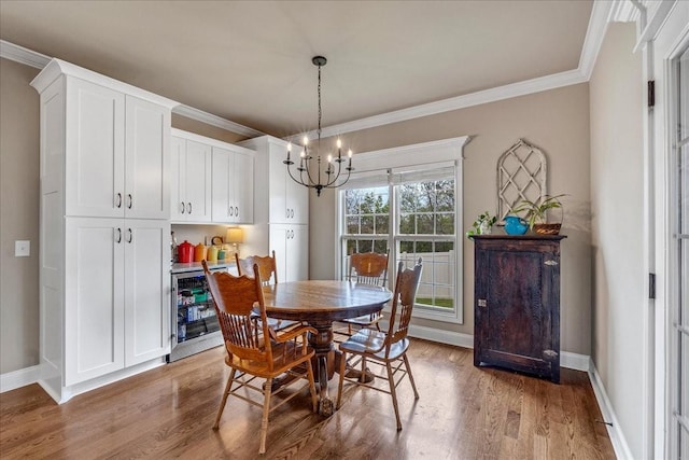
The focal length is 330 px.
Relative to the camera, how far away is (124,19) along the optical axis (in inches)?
87.8

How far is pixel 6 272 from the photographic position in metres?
2.61

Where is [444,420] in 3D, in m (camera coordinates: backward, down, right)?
(-2.17, 1.25, 0.65)

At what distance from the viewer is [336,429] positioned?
2.07 m

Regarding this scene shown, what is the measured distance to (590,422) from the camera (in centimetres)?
215

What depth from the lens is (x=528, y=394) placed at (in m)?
2.51

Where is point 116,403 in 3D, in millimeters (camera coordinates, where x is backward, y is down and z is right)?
(-2414, 1261, -1657)

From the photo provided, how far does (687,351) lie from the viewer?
4.00ft

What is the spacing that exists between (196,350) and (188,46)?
9.22ft

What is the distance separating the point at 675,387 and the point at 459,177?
101 inches

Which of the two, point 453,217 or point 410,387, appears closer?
point 410,387

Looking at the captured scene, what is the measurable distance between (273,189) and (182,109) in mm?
1358

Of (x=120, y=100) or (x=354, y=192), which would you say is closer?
(x=120, y=100)

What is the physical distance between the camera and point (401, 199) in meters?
4.09

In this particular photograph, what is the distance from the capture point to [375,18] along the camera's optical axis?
224 centimetres

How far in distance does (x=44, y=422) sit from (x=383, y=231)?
11.3 feet

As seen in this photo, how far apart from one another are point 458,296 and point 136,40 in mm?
3679

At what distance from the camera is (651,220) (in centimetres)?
143

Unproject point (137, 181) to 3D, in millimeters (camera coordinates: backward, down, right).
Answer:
(-2889, -422, -1804)

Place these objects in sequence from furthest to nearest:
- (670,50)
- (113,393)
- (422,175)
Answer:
1. (422,175)
2. (113,393)
3. (670,50)

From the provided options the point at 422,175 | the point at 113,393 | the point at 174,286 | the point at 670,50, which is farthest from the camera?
the point at 422,175

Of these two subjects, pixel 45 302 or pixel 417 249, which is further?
pixel 417 249

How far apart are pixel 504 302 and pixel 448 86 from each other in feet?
6.92
